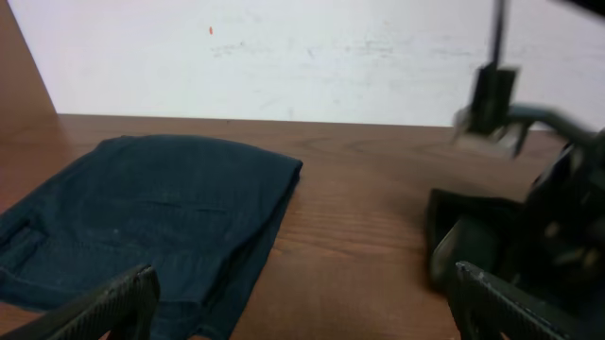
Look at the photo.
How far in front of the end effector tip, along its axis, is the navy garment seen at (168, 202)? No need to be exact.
0.20 m in the pointing direction.
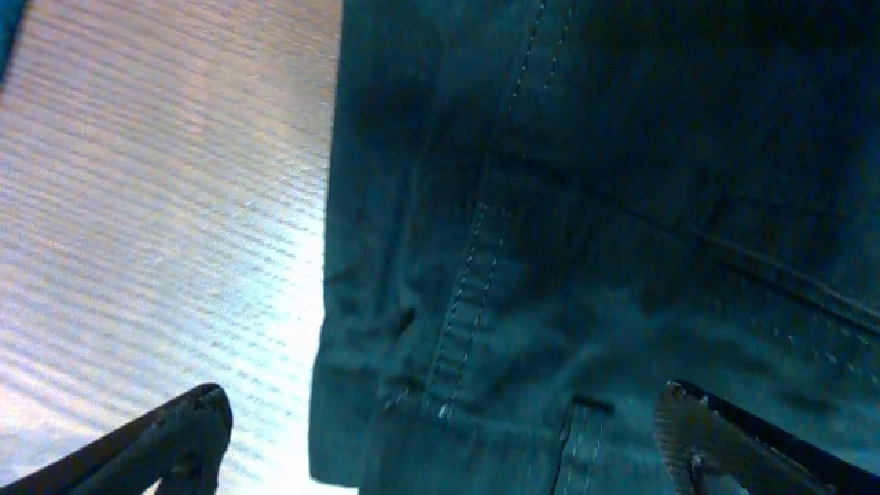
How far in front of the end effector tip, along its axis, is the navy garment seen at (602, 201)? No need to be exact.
0.06 m in the pointing direction.
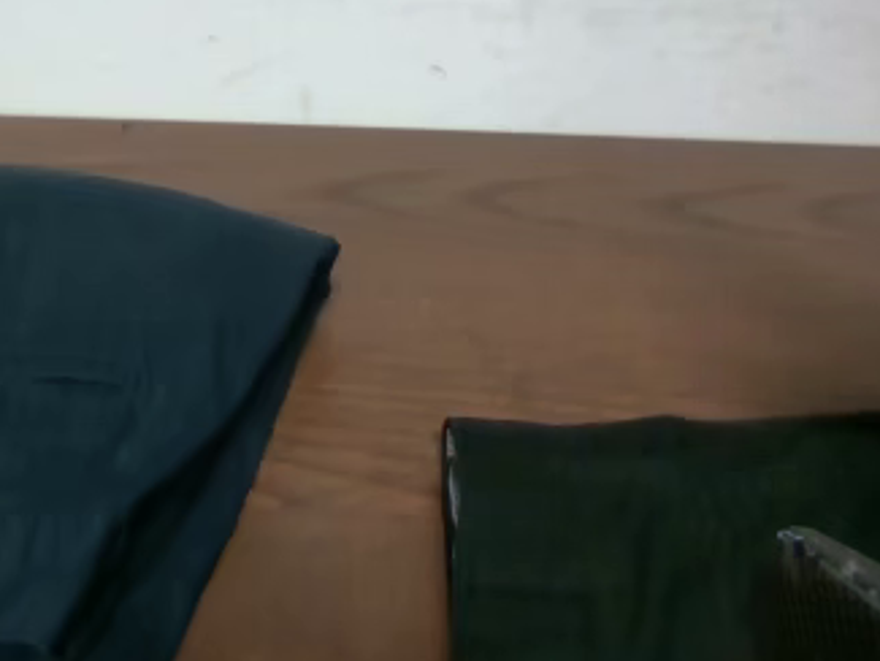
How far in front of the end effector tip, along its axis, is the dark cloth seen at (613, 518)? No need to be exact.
0.16 m in the pointing direction.
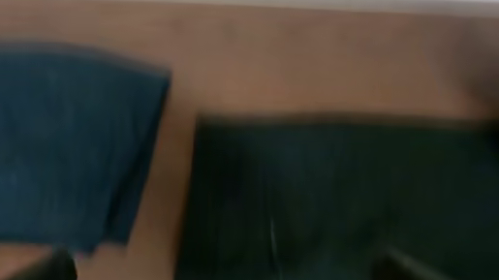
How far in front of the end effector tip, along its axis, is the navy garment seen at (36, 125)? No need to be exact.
0.26 m in the pointing direction.
